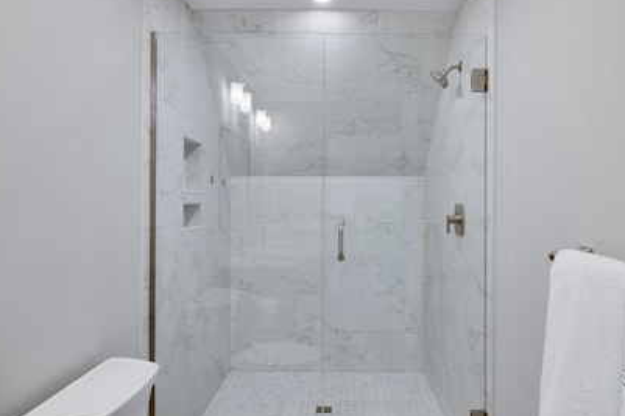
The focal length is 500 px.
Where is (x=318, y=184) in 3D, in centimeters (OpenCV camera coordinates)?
(3, -12, 256)

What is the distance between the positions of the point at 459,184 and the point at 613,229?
4.04 feet

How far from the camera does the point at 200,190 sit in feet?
8.54

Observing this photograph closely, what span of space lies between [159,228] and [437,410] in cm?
167

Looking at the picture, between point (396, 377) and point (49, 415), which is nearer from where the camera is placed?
point (49, 415)

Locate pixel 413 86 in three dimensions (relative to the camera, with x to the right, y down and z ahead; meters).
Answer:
(0.53, -0.63, 2.60)

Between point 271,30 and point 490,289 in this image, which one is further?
point 271,30

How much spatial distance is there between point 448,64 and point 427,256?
990 mm

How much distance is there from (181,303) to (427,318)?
127 centimetres

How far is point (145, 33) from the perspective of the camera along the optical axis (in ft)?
7.27

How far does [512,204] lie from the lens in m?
1.92

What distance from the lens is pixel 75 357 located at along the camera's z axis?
1636 millimetres

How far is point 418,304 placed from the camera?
105 inches

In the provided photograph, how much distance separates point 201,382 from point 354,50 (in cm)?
187

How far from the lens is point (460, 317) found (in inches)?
96.2

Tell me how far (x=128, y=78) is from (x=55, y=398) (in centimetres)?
123

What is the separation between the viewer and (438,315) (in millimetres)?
2611

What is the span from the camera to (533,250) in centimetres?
170

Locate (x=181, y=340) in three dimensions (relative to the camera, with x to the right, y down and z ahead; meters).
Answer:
(-0.62, 0.63, 2.43)

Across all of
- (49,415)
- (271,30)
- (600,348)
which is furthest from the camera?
(271,30)

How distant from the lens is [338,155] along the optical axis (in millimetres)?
2575

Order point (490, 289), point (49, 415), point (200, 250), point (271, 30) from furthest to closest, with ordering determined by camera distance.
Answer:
1. point (271, 30)
2. point (200, 250)
3. point (490, 289)
4. point (49, 415)
